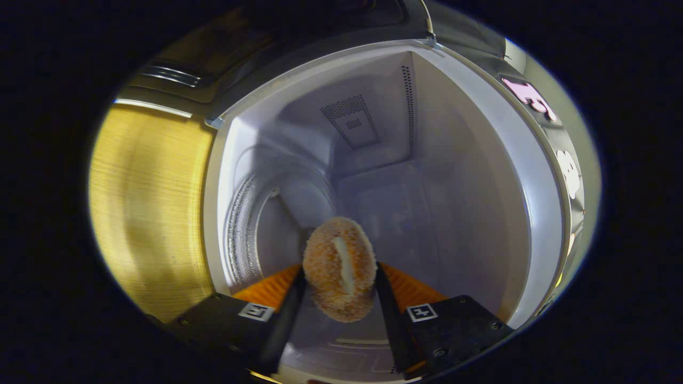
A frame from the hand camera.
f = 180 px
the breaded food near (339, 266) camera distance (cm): 11
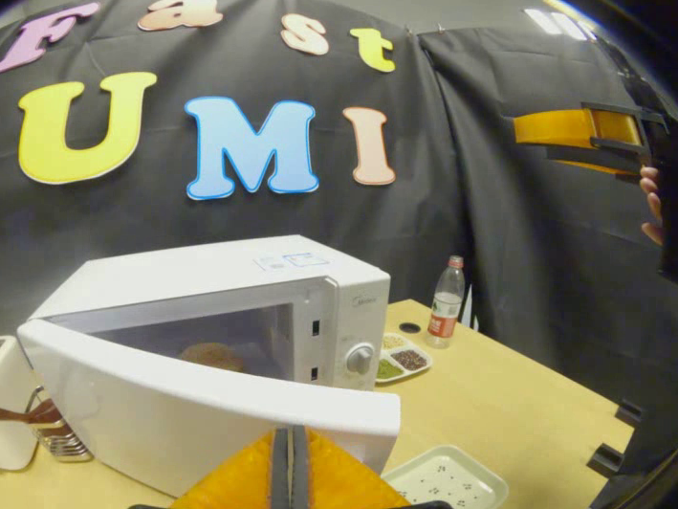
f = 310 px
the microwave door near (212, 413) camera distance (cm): 14
